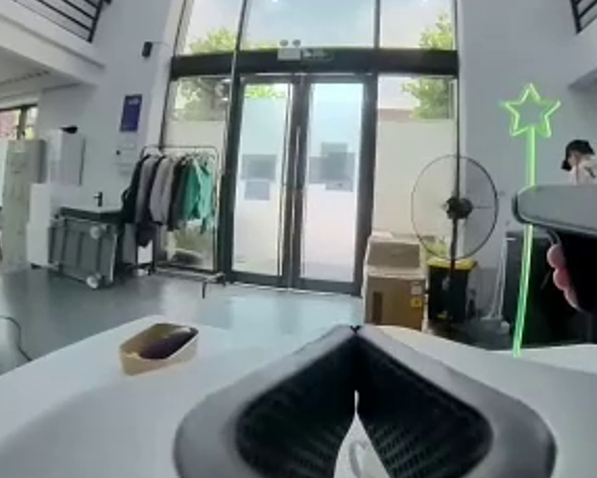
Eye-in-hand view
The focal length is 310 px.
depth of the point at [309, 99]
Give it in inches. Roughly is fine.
approximately 131 in
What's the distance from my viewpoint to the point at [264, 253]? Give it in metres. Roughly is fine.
approximately 3.70 m
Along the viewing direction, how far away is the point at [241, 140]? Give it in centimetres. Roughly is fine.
approximately 361 cm
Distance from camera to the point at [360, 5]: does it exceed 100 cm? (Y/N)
Y
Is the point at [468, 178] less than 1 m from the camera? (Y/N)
N
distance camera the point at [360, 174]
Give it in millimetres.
approximately 3298 mm
